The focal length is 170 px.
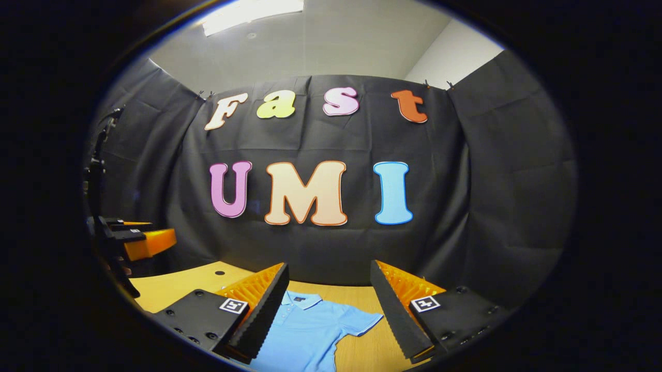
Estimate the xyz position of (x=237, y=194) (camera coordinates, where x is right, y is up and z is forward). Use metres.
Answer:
(-0.418, -0.019, 0.652)

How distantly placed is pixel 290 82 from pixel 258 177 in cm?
73.6

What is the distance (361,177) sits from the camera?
0.720 m

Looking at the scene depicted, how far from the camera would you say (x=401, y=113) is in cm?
79.9

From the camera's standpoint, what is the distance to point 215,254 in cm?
61.2

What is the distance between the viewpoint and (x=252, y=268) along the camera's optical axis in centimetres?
65.7

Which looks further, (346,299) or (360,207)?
(360,207)

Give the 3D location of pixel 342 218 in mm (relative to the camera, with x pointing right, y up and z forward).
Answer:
(47, -136, 681)

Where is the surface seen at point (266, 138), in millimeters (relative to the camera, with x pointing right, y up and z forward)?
(-316, 283, 724)

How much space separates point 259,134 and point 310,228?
0.566 metres

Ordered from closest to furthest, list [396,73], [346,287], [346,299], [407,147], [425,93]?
[346,299], [346,287], [407,147], [425,93], [396,73]

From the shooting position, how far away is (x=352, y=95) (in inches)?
32.03

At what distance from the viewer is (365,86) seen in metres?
0.841

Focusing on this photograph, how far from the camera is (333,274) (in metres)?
0.651

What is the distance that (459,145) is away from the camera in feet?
2.438

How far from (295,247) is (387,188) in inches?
19.61

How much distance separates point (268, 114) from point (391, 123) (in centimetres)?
66.6

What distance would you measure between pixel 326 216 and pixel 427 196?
0.486 metres

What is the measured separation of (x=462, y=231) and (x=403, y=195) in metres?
0.434

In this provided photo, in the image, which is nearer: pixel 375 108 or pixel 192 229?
pixel 192 229

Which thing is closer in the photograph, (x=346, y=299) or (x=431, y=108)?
(x=346, y=299)

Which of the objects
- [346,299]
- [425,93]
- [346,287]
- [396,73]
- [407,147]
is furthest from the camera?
[396,73]

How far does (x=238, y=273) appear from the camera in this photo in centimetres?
60.2
